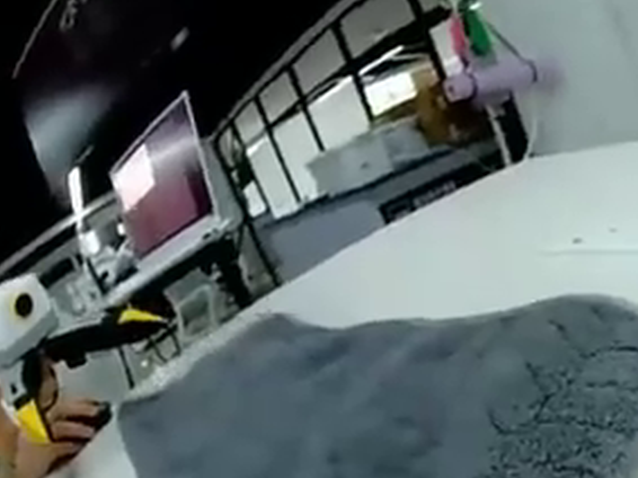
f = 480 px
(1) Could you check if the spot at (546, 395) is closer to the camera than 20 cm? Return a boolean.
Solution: True
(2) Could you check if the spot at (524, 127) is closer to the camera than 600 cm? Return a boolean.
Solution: True
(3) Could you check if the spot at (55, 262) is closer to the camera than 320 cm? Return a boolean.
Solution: False
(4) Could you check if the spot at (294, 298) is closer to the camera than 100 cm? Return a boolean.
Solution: True
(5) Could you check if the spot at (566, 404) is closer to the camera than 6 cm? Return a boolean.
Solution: False
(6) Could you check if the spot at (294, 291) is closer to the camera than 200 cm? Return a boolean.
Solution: True
